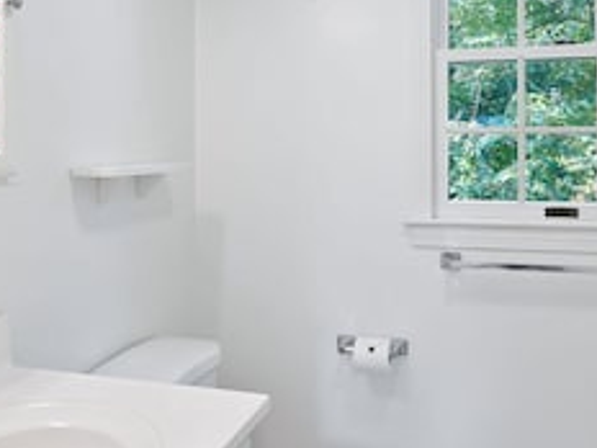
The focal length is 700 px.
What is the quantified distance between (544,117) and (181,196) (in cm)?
115

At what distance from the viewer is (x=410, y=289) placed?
85.9 inches

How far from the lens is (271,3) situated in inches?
87.5

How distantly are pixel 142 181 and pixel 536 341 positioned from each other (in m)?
1.23

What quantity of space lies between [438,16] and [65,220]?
1267 mm

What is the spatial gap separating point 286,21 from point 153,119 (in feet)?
1.79

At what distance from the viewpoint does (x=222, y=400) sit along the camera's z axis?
50.5 inches

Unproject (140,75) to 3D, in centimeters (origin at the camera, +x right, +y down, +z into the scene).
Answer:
(-45, -42, 196)

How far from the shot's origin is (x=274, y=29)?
2228 mm

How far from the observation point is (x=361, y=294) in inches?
87.7

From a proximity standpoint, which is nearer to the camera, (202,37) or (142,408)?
(142,408)

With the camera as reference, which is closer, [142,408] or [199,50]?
[142,408]

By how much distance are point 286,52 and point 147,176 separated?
2.00 feet

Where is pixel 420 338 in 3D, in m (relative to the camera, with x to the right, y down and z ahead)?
(0.37, 0.34, 2.19)

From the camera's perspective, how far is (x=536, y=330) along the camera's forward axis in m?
2.09

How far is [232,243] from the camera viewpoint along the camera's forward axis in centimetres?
234

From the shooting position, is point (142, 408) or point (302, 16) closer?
point (142, 408)

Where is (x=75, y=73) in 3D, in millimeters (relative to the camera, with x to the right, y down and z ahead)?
(-536, -367, 1667)

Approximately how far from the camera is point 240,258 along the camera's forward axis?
7.66ft

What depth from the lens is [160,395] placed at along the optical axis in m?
1.30

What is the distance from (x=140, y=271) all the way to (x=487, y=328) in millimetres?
1033
